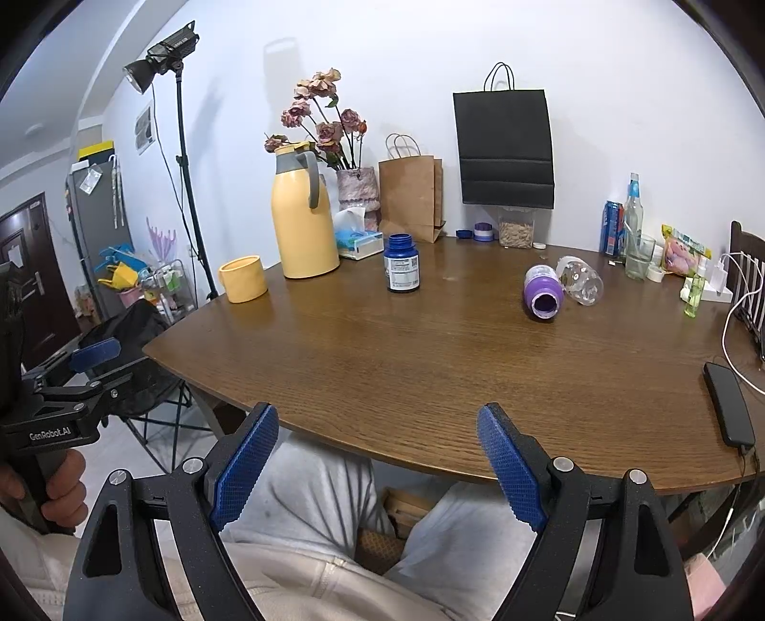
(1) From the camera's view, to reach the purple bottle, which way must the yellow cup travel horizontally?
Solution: right
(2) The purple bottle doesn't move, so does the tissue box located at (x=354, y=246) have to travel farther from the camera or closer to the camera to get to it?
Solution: closer
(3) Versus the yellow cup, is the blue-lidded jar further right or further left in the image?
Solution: right
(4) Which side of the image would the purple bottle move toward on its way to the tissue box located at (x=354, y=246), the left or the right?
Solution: left
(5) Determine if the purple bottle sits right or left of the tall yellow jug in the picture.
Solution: right
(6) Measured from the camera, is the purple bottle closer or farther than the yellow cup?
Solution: closer
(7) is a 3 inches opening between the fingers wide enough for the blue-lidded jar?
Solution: yes
